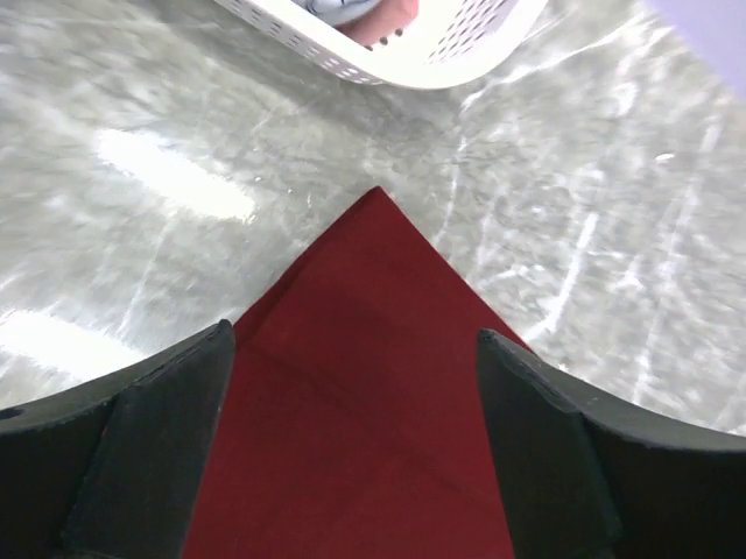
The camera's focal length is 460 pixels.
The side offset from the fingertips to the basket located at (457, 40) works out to 0.054 m to the right.
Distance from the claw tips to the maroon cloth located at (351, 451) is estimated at 0.199 m.
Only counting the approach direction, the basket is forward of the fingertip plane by 0.199 m.
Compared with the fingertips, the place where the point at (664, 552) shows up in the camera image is lower.
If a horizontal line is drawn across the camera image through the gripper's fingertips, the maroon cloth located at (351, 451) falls below it.
